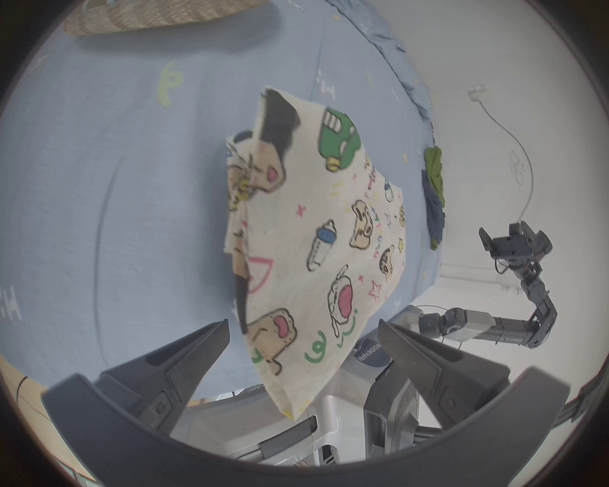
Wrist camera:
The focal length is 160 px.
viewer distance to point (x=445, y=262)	32.3in
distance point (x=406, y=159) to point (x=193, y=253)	20.8in
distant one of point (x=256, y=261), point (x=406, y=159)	point (x=406, y=159)
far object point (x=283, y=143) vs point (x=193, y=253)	point (x=193, y=253)
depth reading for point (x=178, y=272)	3.8in
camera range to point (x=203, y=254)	4.2in
